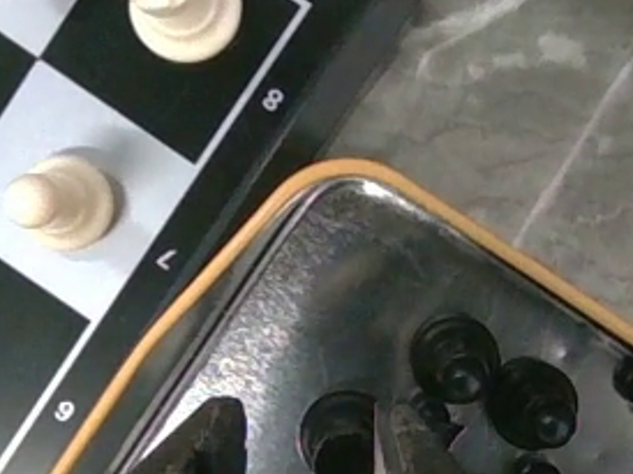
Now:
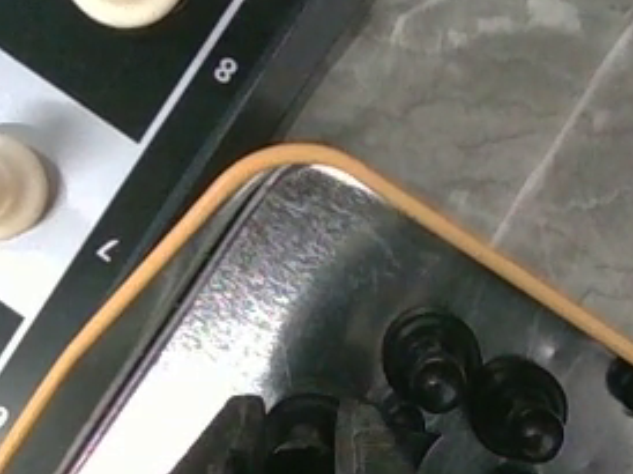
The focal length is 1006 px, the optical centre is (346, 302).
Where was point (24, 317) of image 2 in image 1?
[90, 320]
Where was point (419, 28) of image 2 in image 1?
[442, 64]
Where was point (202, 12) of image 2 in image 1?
[252, 49]
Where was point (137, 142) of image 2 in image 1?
[194, 163]
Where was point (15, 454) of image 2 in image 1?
[87, 446]
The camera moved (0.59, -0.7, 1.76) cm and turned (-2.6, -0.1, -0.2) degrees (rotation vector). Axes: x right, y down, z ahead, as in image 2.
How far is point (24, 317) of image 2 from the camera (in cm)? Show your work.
In image 1: (90, 320)
Lens distortion: small
Corrected for the turn = (90, 320) rotated by (2.6, 0.1, 0.2) degrees = (92, 273)
Shift in x = 92 - 24 = 68 px
Pixels from centre = 92 - 346 = -254 px
Depth = (focal length * move right - pixels from centre * move ahead) / shift = (1006 * 0.59 - (-254) * 1.76) / 68 = (593.54 - (-447.04)) / 68 = 1040.58 / 68 = 15.3 cm
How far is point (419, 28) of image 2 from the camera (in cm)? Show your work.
In image 1: (442, 64)
Lens distortion: small
Corrected for the turn = (442, 64) rotated by (2.6, 0.1, 0.2) degrees = (446, 16)
Shift in x = 446 - 419 = 27 px
Pixels from centre = 446 - 346 = 100 px
Depth = (focal length * move right - pixels from centre * move ahead) / shift = (1006 * 0.59 - 100 * 1.76) / 27 = (593.54 - 176) / 27 = 417.54 / 27 = 15.5 cm
